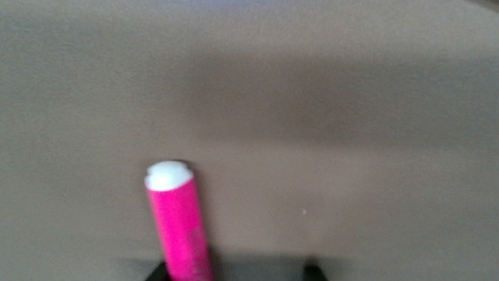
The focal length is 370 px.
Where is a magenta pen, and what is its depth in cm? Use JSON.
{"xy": [169, 180], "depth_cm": 12.3}
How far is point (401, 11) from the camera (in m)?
0.108
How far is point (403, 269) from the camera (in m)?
0.141
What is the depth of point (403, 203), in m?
0.131
